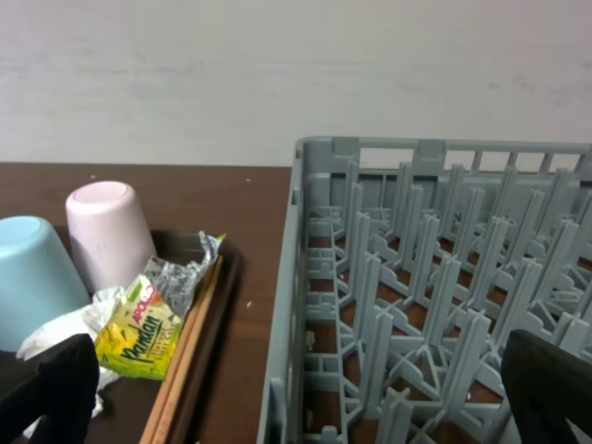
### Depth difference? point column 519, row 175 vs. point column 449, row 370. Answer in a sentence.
Relative to the camera, point column 519, row 175 is deeper than point column 449, row 370 by 16.9 centimetres.

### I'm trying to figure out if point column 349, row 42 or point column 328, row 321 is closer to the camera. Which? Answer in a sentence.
Of point column 349, row 42 and point column 328, row 321, the lower depth value goes to point column 328, row 321.

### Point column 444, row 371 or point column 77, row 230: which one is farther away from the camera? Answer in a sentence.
Checking point column 444, row 371 against point column 77, row 230, the farther from the camera turns out to be point column 77, row 230.

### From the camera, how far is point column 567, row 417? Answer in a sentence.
Point column 567, row 417 appears at a camera distance of 7.1 centimetres.

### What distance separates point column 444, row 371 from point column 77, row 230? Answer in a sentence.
Measured point to point, point column 444, row 371 and point column 77, row 230 are 30.5 centimetres apart.

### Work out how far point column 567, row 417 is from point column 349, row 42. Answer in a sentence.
Between point column 567, row 417 and point column 349, row 42, the distance is 53.1 centimetres.

